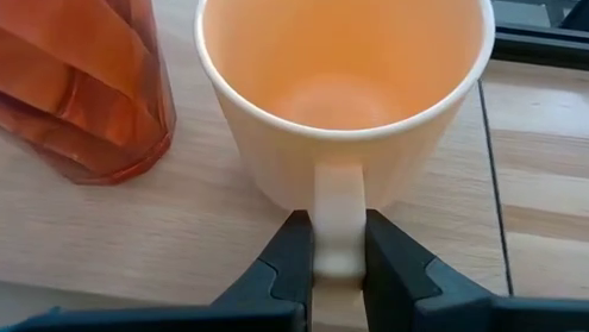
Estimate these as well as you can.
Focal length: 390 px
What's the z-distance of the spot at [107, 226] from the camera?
Roughly 7.1 inches
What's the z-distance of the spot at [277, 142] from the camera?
Roughly 4.2 inches
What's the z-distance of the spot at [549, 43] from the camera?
Roughly 11.4 inches
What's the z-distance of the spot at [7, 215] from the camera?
Roughly 7.2 inches
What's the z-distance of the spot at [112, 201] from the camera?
Roughly 7.4 inches
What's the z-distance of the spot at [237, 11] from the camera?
Roughly 5.3 inches
